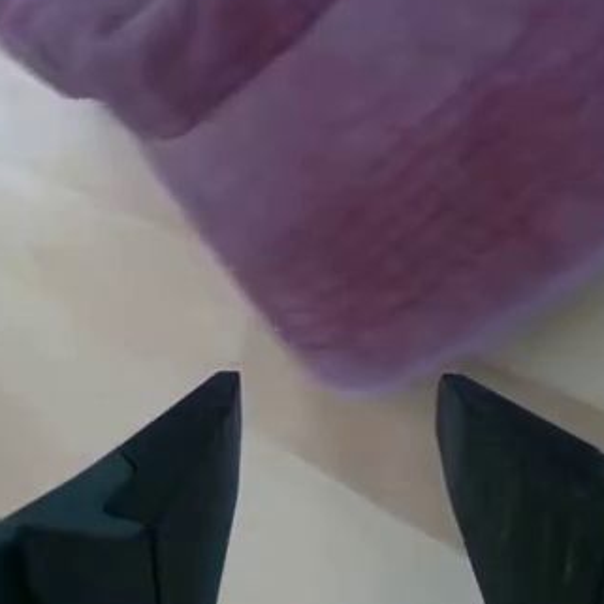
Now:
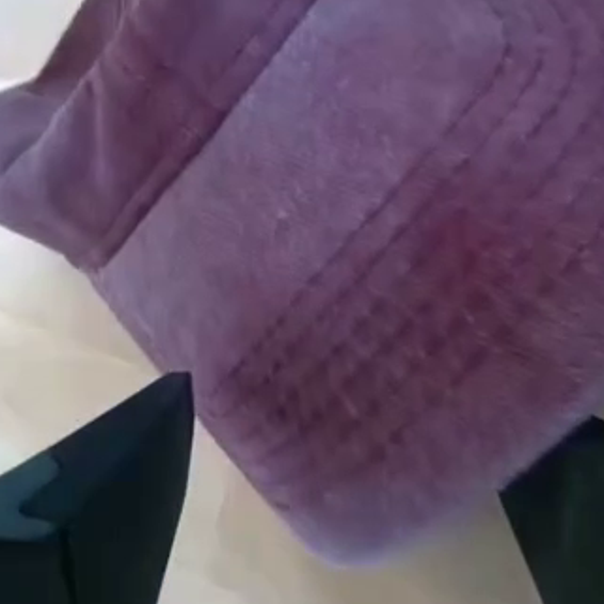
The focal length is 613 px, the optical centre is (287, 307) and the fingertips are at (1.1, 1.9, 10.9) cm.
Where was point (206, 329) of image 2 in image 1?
[274, 195]
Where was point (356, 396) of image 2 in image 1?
[399, 256]
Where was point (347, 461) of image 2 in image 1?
[382, 308]
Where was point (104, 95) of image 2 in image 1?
out of view
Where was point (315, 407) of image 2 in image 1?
[362, 264]
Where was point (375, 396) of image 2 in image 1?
[415, 257]
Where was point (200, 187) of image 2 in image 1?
[286, 75]
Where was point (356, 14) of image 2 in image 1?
out of view
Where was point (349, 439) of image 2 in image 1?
[387, 290]
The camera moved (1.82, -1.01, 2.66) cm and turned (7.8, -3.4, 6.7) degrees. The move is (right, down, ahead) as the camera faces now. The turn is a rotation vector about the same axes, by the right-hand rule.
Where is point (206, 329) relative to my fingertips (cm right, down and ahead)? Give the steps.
Match in image 1: (274, 195)
Lens distortion: small
Corrected for the turn = (274, 195) rotated by (-7.8, 3.4, -6.7) degrees = (302, 280)
Disparity in x = 302 - 206 = 96 px
Pixels from centre = 302 - 287 = 15 px
Depth = (focal length * move right - pixels from centre * move ahead) / disparity = (613 * 1.82 - 15 * 2.66) / 96 = (1115.66 - 39.9) / 96 = 1075.76 / 96 = 11.2 cm
Right of the camera = (x - centre x) * depth / focal length = (206 - 287) * 11.2 / 613 = -1.5 cm
Down from the camera = (y - centre y) * depth / focal length = (329 - 307) * 11.2 / 613 = 0.4 cm
Offset = (right, down, depth) - fingertips = (-1.5, 0.4, 11.2) - (1.1, 1.9, 10.9) = (-2.6, -1.5, 0.3) cm
Between the fingers? maybe
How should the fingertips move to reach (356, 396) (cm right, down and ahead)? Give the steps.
Match in image 1: (399, 256)
Lens distortion: small
Corrected for the turn = (399, 256) rotated by (-7.8, 3.4, -6.7) degrees = (435, 324)
Disparity in x = 435 - 356 = 79 px
Pixels from centre = 435 - 287 = 148 px
Depth = (focal length * move right - pixels from centre * move ahead) / disparity = (613 * 1.82 - 148 * 2.66) / 79 = (1115.66 - 393.68) / 79 = 721.98 / 79 = 9.1 cm
Right of the camera = (x - centre x) * depth / focal length = (356 - 287) * 9.1 / 613 = 1.0 cm
Down from the camera = (y - centre y) * depth / focal length = (396 - 307) * 9.1 / 613 = 1.3 cm
Offset = (right, down, depth) - fingertips = (1.0, 1.3, 9.1) - (1.1, 1.9, 10.9) = (-0.1, -0.6, -1.8) cm
Between the fingers? maybe
